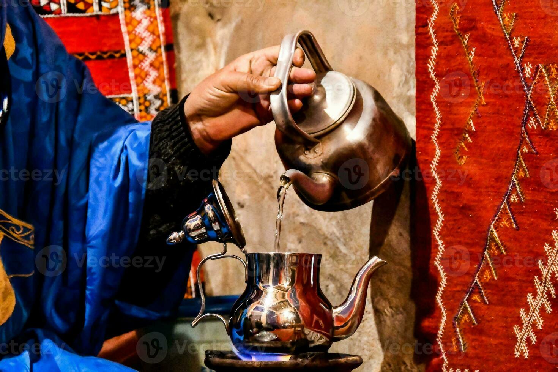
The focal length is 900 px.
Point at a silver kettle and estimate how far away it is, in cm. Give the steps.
Pixel: (336, 134)
Endpoints: (289, 35), (368, 201)
Span in the image = √((368 − 289)² + (201 − 35)²) = 184 px
Physical span ≈ 25.3 cm
Depth = focal length × physical span ÷ span in the image = 900 × 25.3 ÷ 184 = 123.8 cm
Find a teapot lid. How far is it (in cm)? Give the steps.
Pixel: (326, 104)
Endpoints: (306, 132), (346, 76)
Span in the image = √((346 − 306)² + (132 − 76)²) = 69 px
Physical span ≈ 9.5 cm
Depth = focal length × physical span ÷ span in the image = 900 × 9.5 ÷ 69 = 123.9 cm
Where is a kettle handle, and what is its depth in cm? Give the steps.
Pixel: (283, 76)
Endpoints: (287, 134), (305, 29)
Span in the image = √((305 − 287)² + (134 − 29)²) = 107 px
Physical span ≈ 14.3 cm
Depth = focal length × physical span ÷ span in the image = 900 × 14.3 ÷ 107 = 120.3 cm
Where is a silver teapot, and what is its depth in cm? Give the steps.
Pixel: (289, 306)
Endpoints: (193, 319), (364, 299)
Span in the image = √((364 − 193)² + (319 − 299)²) = 172 px
Physical span ≈ 21.5 cm
Depth = focal length × physical span ÷ span in the image = 900 × 21.5 ÷ 172 = 112.5 cm
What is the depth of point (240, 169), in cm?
178.3
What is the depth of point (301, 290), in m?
1.129
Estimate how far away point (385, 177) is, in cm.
128.3
